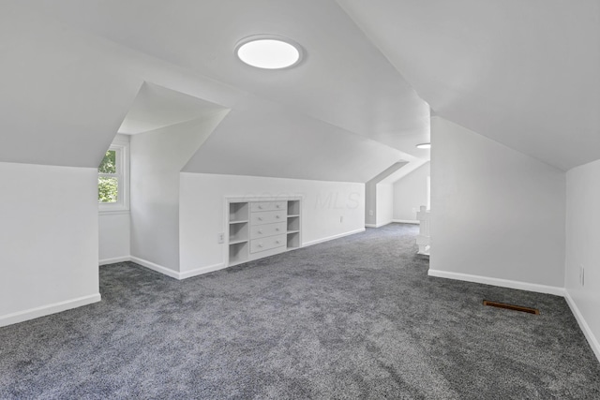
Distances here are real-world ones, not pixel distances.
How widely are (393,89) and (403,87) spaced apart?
8cm

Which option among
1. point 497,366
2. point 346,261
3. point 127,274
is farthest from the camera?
point 346,261

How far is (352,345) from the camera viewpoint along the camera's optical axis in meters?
1.99

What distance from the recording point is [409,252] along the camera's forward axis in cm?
496

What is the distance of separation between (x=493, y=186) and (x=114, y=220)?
191 inches

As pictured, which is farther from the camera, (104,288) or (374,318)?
(104,288)

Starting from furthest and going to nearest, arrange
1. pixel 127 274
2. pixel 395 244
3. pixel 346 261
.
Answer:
pixel 395 244, pixel 346 261, pixel 127 274

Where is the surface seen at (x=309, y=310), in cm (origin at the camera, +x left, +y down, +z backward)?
(-9, 96, -257)

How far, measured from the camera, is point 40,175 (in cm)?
250

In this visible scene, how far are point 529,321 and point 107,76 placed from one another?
3.69m

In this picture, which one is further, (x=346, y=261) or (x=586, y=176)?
(x=346, y=261)

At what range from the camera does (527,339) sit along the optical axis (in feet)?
6.77

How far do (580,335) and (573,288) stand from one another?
2.15ft

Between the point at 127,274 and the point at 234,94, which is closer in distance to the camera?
the point at 234,94

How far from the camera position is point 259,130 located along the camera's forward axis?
3.53 metres

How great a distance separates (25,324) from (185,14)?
263 centimetres

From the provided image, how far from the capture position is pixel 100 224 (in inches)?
159

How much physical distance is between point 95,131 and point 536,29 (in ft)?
9.63

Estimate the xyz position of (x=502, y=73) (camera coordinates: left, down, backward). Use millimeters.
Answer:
(-806, -503, -1176)

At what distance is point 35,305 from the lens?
2461mm

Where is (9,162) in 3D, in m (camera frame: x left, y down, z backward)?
(2.29, -0.30, -2.34)

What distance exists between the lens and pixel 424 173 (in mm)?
9086

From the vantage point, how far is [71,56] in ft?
6.07
